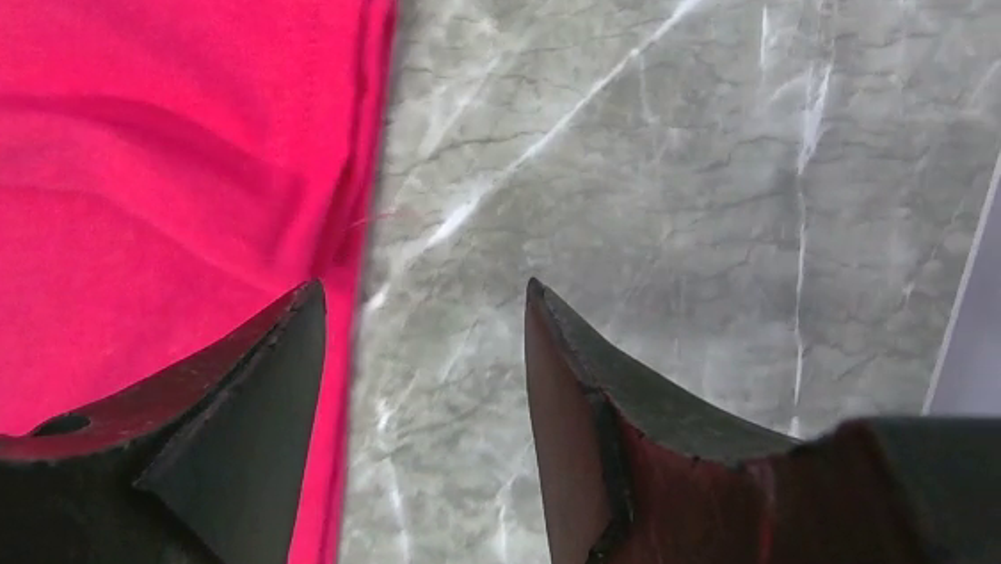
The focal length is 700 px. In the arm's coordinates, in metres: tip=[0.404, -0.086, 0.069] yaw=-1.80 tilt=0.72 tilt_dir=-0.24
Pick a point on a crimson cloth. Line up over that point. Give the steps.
Crimson cloth: pixel (121, 127)
Where the gripper would land: (428, 242)
Gap right in the image ≈ -0.085 m
Gap up in the image ≈ 0.035 m
Image right, in the arm's axes = (cos(yaw), sin(yaw)) = (cos(-1.80), sin(-1.80)) = (-0.227, -0.974)
Image up, in the arm's axes = (-sin(yaw), cos(yaw)) = (0.974, -0.227)
Move = gap right × image right + gap up × image up = -0.085 × (-0.227, -0.974) + 0.035 × (0.974, -0.227) = (0.053, 0.075) m
Goal = tip + move = (0.404, -0.086) + (0.053, 0.075) = (0.457, -0.011) m
Distance to move = √(0.053² + 0.075²) = 0.092 m
Lined up already (within 0.02 m)? 0.092 ≥ 0.02, so no
